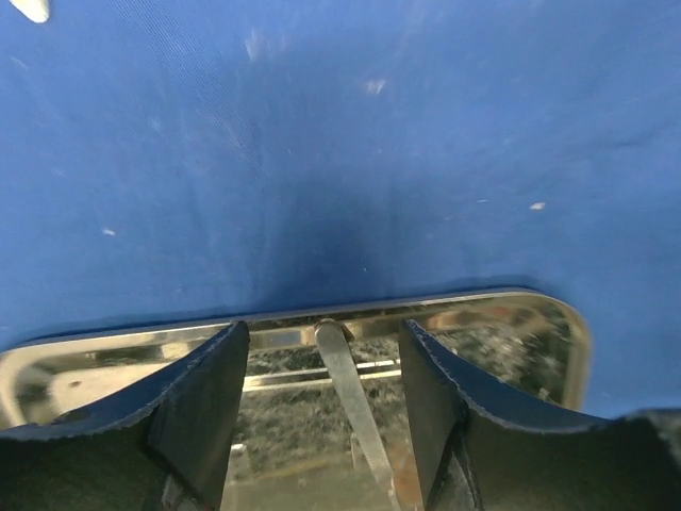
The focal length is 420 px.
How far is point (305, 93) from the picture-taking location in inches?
5.17

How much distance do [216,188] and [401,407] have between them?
0.120 metres

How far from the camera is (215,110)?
0.132 m

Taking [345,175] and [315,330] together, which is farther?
[315,330]

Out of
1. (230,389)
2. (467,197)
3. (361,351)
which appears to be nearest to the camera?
(230,389)

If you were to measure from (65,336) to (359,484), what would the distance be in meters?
0.146

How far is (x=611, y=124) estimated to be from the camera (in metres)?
0.139

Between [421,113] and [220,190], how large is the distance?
7.2cm

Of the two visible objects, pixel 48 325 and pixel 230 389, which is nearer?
pixel 230 389

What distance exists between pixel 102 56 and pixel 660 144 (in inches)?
7.28

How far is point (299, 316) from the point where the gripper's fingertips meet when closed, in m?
0.015

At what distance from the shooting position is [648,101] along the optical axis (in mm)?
136

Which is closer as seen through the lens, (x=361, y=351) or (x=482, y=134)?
(x=482, y=134)

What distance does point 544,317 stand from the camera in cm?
16.4

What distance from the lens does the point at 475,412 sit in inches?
2.79

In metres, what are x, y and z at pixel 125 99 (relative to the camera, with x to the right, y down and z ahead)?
(-0.070, -0.050, 0.129)

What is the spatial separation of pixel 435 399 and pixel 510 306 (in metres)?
0.080

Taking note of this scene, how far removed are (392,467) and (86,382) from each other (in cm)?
14.1

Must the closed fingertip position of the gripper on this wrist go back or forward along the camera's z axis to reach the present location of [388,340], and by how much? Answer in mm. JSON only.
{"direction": "forward", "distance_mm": 20}

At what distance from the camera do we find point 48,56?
124 millimetres

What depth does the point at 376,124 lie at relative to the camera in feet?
0.445

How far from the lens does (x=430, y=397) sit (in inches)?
3.93

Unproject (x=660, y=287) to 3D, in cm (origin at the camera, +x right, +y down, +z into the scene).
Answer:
(12.5, 1.2, 16.4)

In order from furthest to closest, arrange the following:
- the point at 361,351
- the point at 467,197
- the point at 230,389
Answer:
1. the point at 361,351
2. the point at 467,197
3. the point at 230,389

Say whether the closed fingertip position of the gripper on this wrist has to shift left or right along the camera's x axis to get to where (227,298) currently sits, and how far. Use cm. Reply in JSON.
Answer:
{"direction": "left", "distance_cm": 3.7}

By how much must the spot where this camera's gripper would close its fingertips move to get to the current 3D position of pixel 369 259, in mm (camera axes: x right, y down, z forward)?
(16, -24, 5)

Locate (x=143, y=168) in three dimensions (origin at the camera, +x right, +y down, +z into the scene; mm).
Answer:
(-68, -30, 137)
